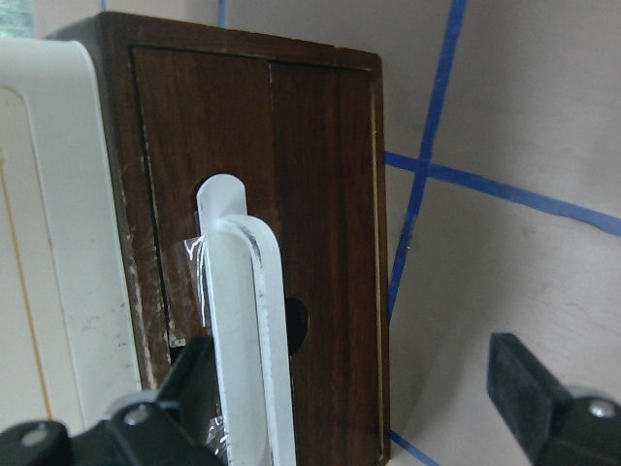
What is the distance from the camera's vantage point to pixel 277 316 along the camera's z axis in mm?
223

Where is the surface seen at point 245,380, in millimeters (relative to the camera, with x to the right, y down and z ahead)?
(-40, 82, 252)

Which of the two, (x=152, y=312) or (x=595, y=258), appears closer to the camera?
(x=152, y=312)

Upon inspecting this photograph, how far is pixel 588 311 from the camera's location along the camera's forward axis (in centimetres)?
27.5

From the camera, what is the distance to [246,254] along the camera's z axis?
24.1cm

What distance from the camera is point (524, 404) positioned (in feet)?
0.388

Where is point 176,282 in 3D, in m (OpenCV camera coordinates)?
(-0.068, 0.024, 0.219)

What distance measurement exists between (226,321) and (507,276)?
18.8 centimetres

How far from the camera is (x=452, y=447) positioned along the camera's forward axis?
361mm

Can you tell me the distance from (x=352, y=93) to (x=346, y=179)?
0.058 metres

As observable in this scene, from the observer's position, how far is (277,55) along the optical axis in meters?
0.255

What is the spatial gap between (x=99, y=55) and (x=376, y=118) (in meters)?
0.197

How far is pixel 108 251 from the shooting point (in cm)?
19.9

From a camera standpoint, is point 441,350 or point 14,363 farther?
point 441,350

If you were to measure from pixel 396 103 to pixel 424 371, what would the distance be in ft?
0.689

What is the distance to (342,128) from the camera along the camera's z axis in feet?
0.998

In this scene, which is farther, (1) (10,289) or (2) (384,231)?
(2) (384,231)

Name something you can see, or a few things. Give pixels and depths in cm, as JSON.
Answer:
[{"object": "long white bar handle", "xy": [244, 319], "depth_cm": 24.7}]
